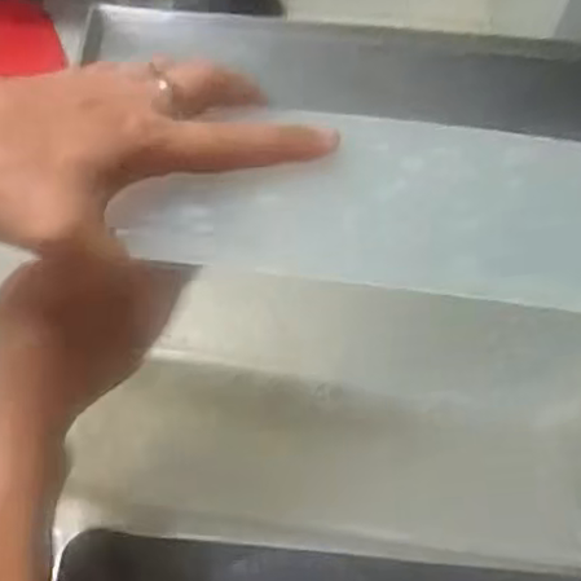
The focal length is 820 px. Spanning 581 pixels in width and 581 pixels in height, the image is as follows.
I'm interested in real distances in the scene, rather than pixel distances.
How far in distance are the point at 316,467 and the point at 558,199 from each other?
25.9cm

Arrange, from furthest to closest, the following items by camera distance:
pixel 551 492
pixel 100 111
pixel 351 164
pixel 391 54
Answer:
1. pixel 391 54
2. pixel 551 492
3. pixel 351 164
4. pixel 100 111

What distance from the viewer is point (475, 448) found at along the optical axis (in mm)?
561

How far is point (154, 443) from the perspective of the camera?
562 mm

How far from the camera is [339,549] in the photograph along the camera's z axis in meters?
0.531

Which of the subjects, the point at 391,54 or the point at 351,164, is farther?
the point at 391,54

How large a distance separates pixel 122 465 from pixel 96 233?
27.0cm

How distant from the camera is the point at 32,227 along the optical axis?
319 mm

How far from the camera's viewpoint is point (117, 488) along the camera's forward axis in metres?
0.538

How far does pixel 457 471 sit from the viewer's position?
0.550 m

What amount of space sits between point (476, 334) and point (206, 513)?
0.212 meters

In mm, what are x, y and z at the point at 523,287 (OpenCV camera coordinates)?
(93, 0, 342)

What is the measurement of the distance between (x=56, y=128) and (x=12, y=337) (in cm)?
11.4

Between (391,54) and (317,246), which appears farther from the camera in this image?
(391,54)

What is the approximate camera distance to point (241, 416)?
580 millimetres

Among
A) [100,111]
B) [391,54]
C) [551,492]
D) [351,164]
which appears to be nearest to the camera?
[100,111]

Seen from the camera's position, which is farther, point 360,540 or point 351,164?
point 360,540

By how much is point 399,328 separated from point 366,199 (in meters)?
0.191

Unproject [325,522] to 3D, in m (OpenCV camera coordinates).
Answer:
(0.024, 0.155, 0.536)

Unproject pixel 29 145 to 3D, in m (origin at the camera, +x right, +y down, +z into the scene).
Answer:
(-0.103, -0.057, 0.324)

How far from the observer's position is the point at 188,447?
1.849 feet

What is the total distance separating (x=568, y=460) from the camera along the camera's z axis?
53.8 centimetres

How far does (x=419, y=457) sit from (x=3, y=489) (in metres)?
0.302
